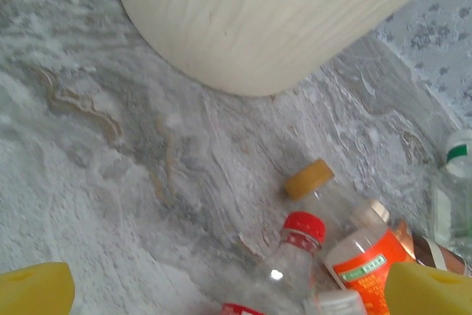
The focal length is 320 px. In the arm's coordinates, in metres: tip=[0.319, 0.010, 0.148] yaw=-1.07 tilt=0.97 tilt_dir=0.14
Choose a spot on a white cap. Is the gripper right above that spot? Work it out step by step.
White cap: at (342, 308)
Going straight down, the gripper lands at: (133, 294)
Gap right in the picture ≈ 0.131 m
Gap up in the picture ≈ -0.008 m
Picture right, in the arm's axes = (cos(yaw), sin(yaw)) = (cos(-1.07), sin(-1.07)) = (0.480, -0.877)
Picture up, in the arm's axes = (-sin(yaw), cos(yaw)) = (0.877, 0.480)
Move = gap right · picture right + gap up · picture up = 0.131 · (0.480, -0.877) + (-0.008) · (0.877, 0.480) = (0.056, -0.119) m
Goal = tip + move = (0.319, 0.010) + (0.056, -0.119) = (0.375, -0.109) m
Length of the move = √(0.056² + (-0.119)²) = 0.132 m
Lined up (within 0.02 m)? 0.132 ≥ 0.02, so no
